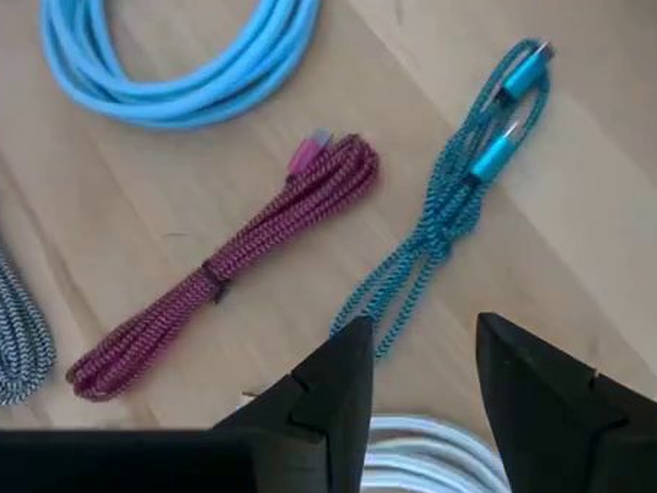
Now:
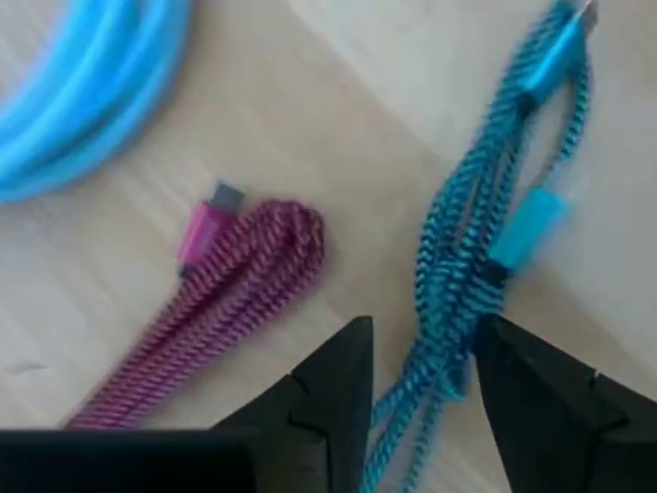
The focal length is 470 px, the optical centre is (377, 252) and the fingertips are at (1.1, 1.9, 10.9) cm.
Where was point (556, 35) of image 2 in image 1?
[525, 59]
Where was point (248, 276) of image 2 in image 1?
[327, 184]
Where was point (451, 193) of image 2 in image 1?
[455, 142]
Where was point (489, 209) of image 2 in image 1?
[474, 155]
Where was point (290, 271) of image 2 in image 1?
[354, 182]
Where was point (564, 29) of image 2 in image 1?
[531, 57]
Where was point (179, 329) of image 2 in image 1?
[280, 212]
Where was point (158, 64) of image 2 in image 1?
[292, 53]
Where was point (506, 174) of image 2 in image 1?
[489, 134]
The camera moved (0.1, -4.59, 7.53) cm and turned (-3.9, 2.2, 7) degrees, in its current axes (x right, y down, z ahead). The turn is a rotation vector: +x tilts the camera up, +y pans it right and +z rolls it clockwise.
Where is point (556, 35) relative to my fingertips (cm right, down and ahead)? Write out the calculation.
In image 1: (525, 59)
Lens distortion: small
Corrected for the turn = (525, 59) rotated by (3.9, -2.2, -7) degrees = (483, 7)
Shift in x = 483 − 556 = -73 px
Pixels from centre = 483 − 377 = 106 px
Depth = (focal length × move right − pixels from centre × move ahead) ÷ shift = (470 × 0.1 − 106 × 7.53) ÷ (-73) = (47 − 798.18) ÷ (-73) = -751.18 ÷ (-73) = 10.3 cm
Right of the camera = (x − centre x) × depth ÷ focal length = (556 − 377) × 10.3 ÷ 470 = 3.9 cm
Down from the camera = (y − centre y) × depth ÷ focal length = (35 − 252) × 10.3 ÷ 470 = -4.8 cm
From the fingertips = (right, down, depth) − fingertips = (3.9, -4.8, 10.3) − (1.1, 1.9, 10.9) = (2.8, -6.7, -0.6) cm
Between the fingers? no
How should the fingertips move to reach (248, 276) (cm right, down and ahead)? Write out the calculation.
In image 1: (327, 184)
Lens distortion: small
Corrected for the turn = (327, 184) rotated by (3.9, -2.2, -7) degrees = (298, 158)
Shift in y = 158 − 276 = -118 px
Pixels from centre = 158 − 252 = -94 px
Depth = (focal length × move down − pixels from centre × move ahead) ÷ shift = (470 × (-4.59) − (-94) × 7.53) ÷ (-118) = (-2157.3 − (-707.82)) ÷ (-118) = -1449.48 ÷ (-118) = 12.3 cm
Right of the camera = (x − centre x) × depth ÷ focal length = (248 − 377) × 12.3 ÷ 470 = -3.4 cm
Down from the camera = (y − centre y) × depth ÷ focal length = (276 − 252) × 12.3 ÷ 470 = 0.6 cm
From the fingertips = (right, down, depth) − fingertips = (-3.4, 0.6, 12.3) − (1.1, 1.9, 10.9) = (-4.5, -1.3, 1.4) cm
Between the fingers? no
